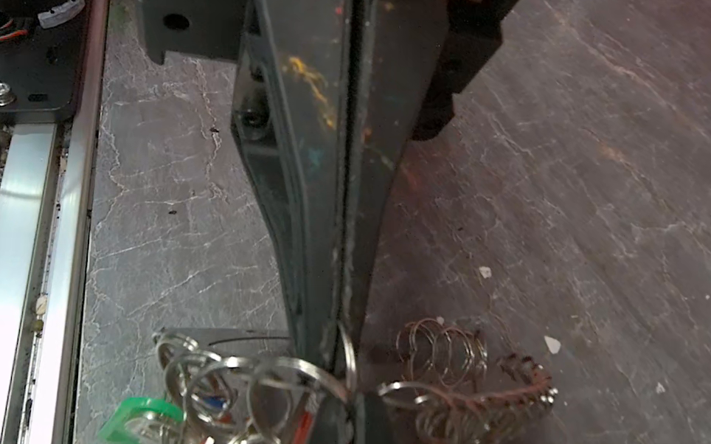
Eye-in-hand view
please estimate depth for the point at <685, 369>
29.5 cm

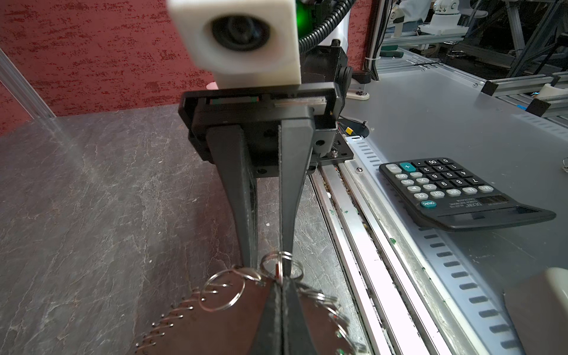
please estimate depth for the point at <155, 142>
43.7 cm

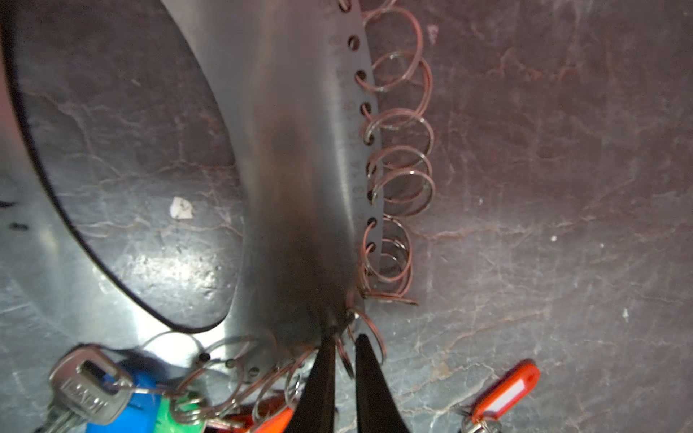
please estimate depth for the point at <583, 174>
12.0 cm

